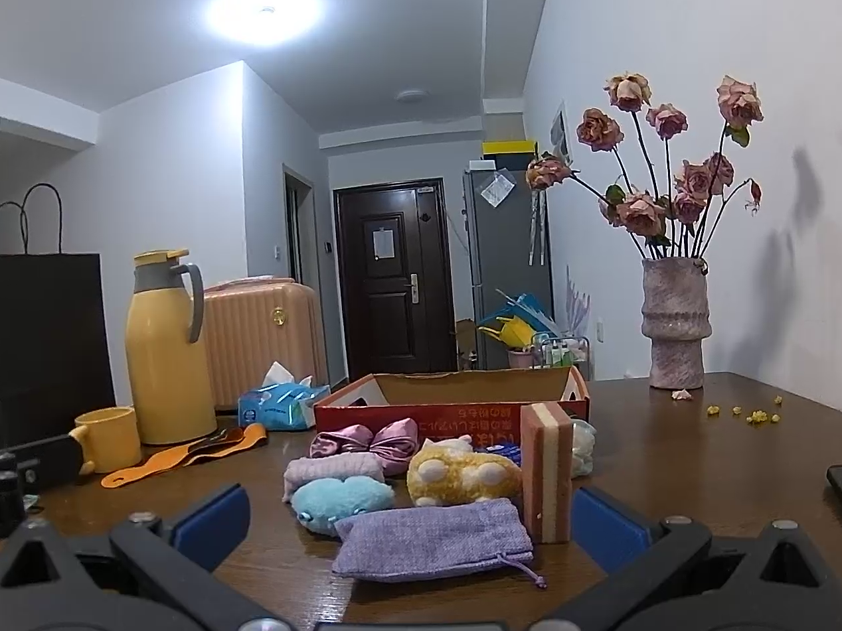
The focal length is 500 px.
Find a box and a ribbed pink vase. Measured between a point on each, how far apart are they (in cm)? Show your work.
Box: at (494, 409), depth ≈ 54.4 cm
Ribbed pink vase: at (674, 284), depth ≈ 76.1 cm
Gap in the image plane ≈ 41.1 cm
Depth gap = 76.1 − 54.4 = 21.7 cm
Total distance = √(gap in the image plane² + depth gap²) = √(41.1² + 21.7²) = 46.5 cm
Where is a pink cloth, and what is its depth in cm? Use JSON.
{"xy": [394, 445], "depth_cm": 53.2}
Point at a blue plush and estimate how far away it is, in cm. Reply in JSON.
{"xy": [320, 502], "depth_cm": 39.9}
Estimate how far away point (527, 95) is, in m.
3.223
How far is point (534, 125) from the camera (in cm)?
314.3
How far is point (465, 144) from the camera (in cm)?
472.3
